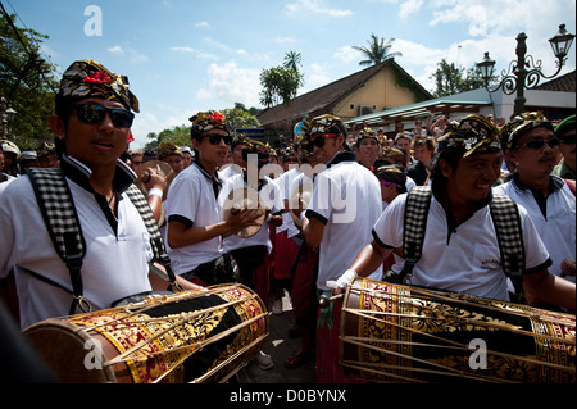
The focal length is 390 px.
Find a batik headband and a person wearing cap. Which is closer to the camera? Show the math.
Batik headband: pixel (96, 83), depth ≈ 97.5 cm
Person wearing cap: pixel (336, 225), depth ≈ 158.7 cm
Depths: 97.5 < 158.7
Answer: batik headband
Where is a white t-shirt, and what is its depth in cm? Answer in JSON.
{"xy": [459, 250], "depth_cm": 105.9}
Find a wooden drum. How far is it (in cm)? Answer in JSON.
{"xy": [158, 339], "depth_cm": 82.4}
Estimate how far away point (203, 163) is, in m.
1.73
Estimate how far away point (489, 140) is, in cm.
102.5
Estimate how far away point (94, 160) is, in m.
0.97
